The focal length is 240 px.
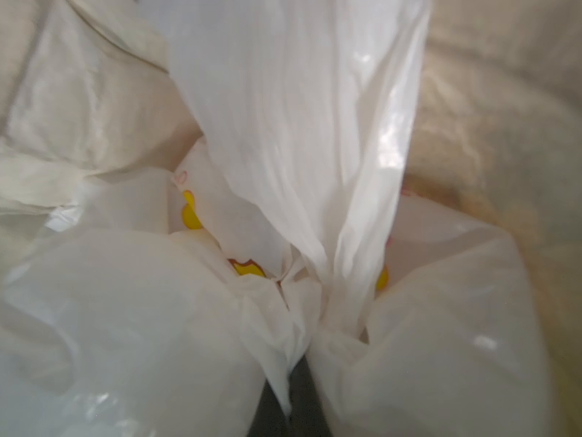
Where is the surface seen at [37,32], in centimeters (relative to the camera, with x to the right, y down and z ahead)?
(-8.2, -5.7, 7.8)

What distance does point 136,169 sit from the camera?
0.132 m

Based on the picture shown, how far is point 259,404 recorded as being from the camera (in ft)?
0.219

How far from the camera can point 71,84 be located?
0.092 meters

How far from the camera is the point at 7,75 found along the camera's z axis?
8.2cm

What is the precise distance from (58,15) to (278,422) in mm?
130

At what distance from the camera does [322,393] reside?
0.075 m

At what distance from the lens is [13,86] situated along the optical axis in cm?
8.4

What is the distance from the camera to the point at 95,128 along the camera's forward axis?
0.107 m

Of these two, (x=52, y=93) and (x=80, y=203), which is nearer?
(x=52, y=93)

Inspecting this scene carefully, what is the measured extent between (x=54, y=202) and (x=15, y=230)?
0.019m

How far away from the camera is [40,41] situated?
0.080m

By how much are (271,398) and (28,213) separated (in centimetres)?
14.6

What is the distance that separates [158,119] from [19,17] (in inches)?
1.97

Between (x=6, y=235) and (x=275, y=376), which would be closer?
(x=275, y=376)

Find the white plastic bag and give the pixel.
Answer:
(127, 302)

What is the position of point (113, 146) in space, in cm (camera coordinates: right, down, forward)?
(-8.7, -3.3, 11.8)

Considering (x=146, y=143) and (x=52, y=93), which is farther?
(x=146, y=143)
